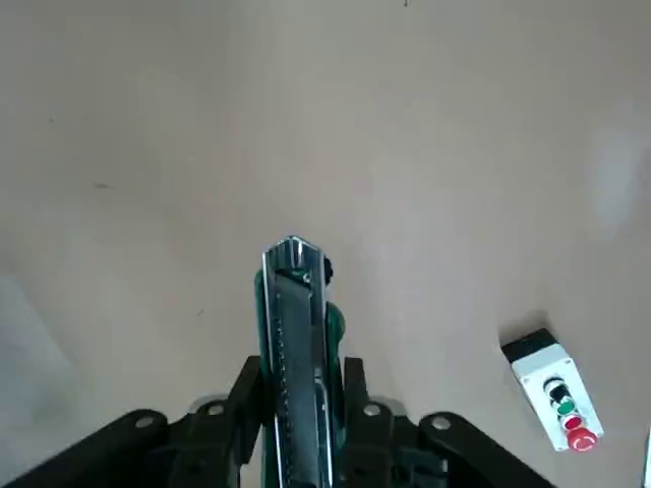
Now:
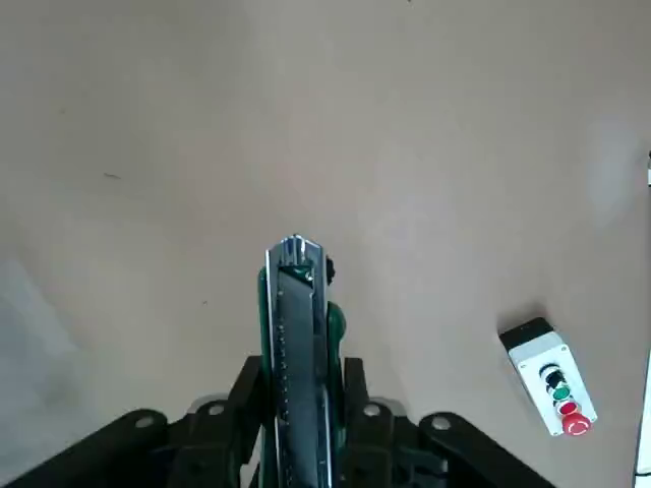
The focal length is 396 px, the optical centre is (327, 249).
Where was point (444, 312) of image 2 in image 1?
[444, 324]
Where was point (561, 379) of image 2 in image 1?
[566, 394]
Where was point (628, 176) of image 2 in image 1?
[632, 185]
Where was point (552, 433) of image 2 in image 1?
[557, 448]
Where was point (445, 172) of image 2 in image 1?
[444, 181]
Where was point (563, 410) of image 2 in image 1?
[568, 425]
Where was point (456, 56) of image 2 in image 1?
[454, 64]
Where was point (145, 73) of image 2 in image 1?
[138, 83]
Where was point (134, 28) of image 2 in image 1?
[127, 38]
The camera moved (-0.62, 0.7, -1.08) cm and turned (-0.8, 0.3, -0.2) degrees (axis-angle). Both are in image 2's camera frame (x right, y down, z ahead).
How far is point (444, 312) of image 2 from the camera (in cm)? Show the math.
Same point in image 1: (444, 324)
Lens distortion: small
With the camera's turn undone = (444, 324) rotated by (0.8, -0.3, 0.2) degrees = (441, 319)
Disparity in y = 319 − 312 = 7 px, too small to triangulate
Depth ≈ 56.1 cm
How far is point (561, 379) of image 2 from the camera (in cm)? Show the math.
Same point in image 1: (566, 394)
Lens distortion: small
With the camera's turn undone = (566, 394) rotated by (0.8, -0.3, 0.2) degrees = (562, 388)
Disparity in y = 388 − 379 = 9 px, too small to triangulate
Depth ≈ 52.4 cm
